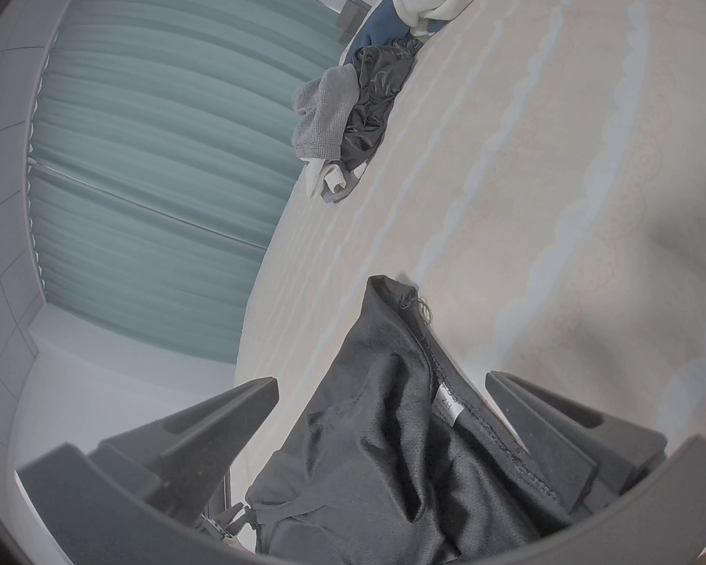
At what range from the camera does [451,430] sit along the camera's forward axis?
0.098 m

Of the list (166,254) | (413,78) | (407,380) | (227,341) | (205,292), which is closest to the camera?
(407,380)

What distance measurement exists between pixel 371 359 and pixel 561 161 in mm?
174

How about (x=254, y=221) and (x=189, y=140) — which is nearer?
(x=189, y=140)

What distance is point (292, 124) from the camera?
1240 mm

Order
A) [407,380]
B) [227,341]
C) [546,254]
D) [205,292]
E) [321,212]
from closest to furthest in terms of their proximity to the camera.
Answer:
1. [546,254]
2. [407,380]
3. [321,212]
4. [205,292]
5. [227,341]

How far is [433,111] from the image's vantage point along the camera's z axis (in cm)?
19.4

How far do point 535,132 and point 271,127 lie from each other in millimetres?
1576

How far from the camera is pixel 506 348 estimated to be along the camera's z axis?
9.2cm

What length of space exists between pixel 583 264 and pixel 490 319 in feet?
0.170

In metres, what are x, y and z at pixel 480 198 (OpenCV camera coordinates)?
(0.081, -0.053, 0.125)

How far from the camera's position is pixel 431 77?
0.705 feet

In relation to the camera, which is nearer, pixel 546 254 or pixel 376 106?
pixel 546 254

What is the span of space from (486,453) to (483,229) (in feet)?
0.389

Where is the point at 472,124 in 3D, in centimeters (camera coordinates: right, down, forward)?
(9.4, -12.5, 14.1)

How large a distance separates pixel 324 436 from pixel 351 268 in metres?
0.172

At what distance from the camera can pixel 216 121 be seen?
110.7cm

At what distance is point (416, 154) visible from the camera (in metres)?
0.203

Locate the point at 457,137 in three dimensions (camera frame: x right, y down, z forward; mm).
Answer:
(85, -120, 155)

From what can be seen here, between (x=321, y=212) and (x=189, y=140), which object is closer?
(x=321, y=212)

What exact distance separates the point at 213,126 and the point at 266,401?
5.522ft

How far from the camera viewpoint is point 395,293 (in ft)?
0.525

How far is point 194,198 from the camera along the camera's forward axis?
1.371m
